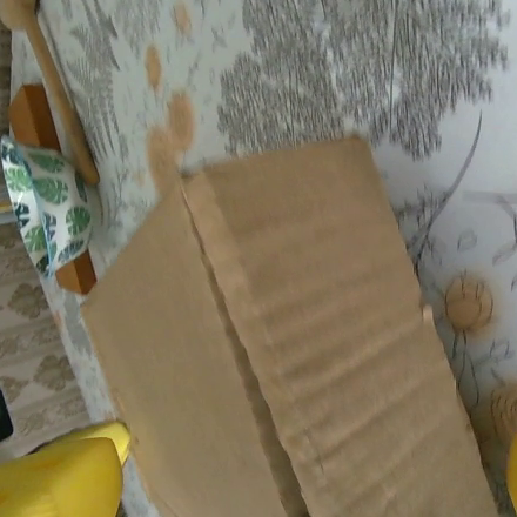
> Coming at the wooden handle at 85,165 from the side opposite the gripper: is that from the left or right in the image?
left
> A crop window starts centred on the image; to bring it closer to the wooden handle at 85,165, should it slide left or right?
left
